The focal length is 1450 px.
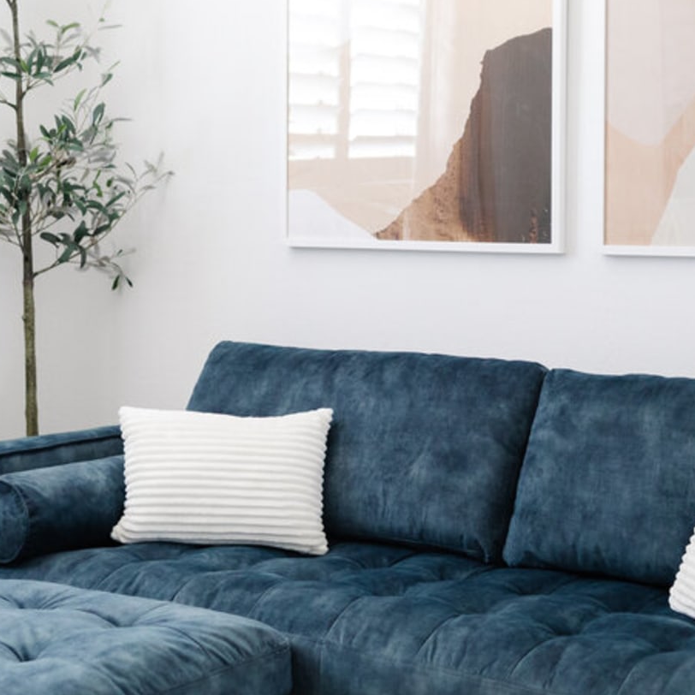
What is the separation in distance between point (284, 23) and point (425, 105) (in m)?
0.51

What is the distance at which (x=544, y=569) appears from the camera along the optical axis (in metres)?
2.98

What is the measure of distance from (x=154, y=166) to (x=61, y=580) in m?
1.44

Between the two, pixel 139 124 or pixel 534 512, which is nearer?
pixel 534 512

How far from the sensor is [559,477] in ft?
9.78

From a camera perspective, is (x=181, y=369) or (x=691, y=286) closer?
(x=691, y=286)

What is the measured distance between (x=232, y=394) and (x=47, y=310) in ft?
3.53

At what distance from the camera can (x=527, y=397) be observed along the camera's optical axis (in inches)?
124

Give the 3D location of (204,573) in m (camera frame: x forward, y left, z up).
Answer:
(2.96, 0.28, -0.45)

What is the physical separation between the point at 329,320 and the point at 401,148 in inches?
19.8

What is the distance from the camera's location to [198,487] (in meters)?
3.21

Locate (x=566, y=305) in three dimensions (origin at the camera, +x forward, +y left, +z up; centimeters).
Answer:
(338, -52, 10)

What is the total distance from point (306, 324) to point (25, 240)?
2.66 feet

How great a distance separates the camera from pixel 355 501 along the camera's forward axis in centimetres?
323

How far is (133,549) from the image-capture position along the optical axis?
3185 mm

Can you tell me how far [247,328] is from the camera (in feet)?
13.0

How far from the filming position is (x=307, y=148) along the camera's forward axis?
3782 mm

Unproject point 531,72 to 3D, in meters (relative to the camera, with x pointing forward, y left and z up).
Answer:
(3.36, -0.43, 0.65)

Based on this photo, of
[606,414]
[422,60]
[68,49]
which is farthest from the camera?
[68,49]

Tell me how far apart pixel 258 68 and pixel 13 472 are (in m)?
1.28

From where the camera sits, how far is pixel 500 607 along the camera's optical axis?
265 centimetres

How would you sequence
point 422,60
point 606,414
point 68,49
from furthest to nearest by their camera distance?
point 68,49 > point 422,60 > point 606,414

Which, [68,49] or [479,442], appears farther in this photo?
[68,49]
